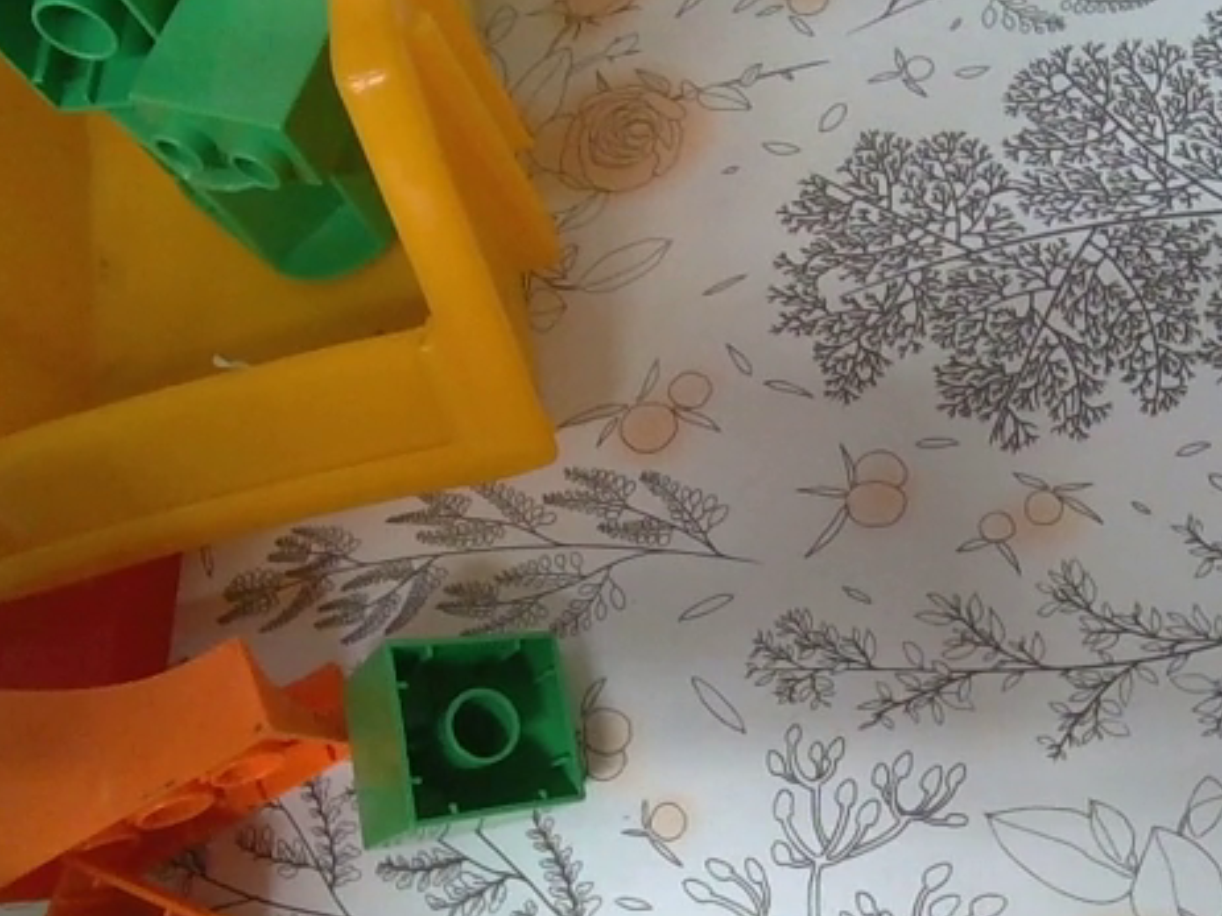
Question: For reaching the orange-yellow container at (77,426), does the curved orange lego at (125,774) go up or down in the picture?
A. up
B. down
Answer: A

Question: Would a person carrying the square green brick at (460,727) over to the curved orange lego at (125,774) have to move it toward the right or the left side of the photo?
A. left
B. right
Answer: A

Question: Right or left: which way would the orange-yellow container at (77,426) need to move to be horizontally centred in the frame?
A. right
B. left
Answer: A

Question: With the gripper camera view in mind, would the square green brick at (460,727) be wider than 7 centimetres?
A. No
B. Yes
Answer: A

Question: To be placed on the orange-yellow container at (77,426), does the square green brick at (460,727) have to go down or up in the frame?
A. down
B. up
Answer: B

